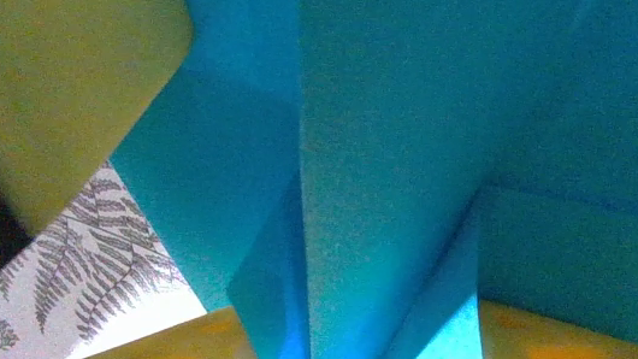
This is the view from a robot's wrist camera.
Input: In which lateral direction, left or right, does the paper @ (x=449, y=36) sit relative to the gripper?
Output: Right.
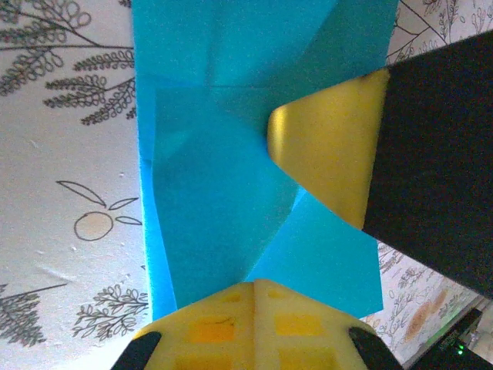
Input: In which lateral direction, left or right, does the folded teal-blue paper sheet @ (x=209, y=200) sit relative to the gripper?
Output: Left.
